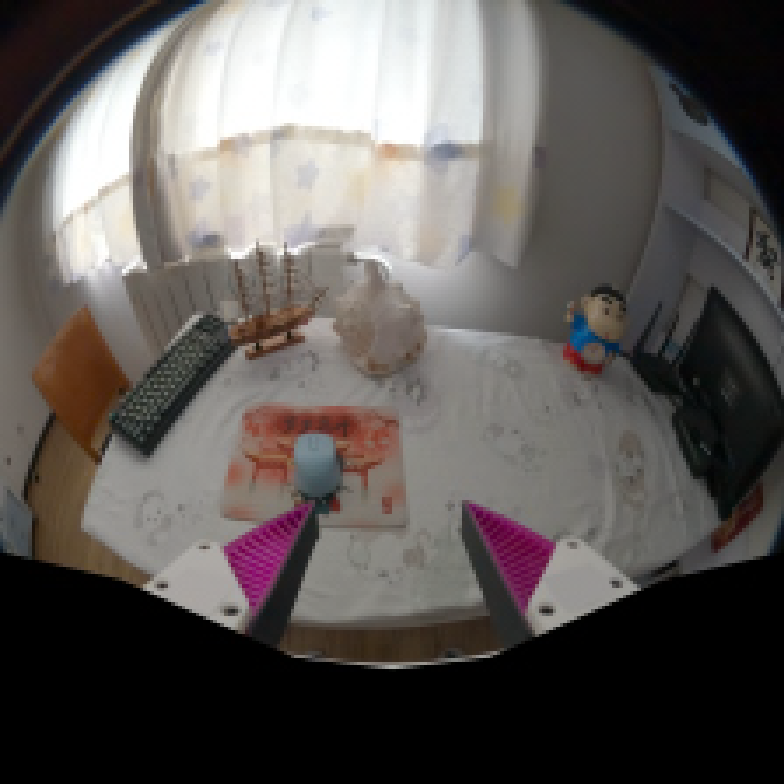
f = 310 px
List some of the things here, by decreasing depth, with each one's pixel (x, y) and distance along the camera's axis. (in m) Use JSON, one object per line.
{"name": "white radiator", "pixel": [162, 302], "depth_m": 0.784}
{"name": "wooden model ship", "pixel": [288, 299], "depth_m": 0.551}
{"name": "cartoon boy figurine", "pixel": [600, 327], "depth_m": 0.543}
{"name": "white conch shell", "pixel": [379, 323], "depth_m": 0.527}
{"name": "red mouse pad", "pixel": [369, 442], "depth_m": 0.467}
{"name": "black keyboard", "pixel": [148, 411], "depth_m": 0.403}
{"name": "light blue computer mouse", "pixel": [316, 463], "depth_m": 0.385}

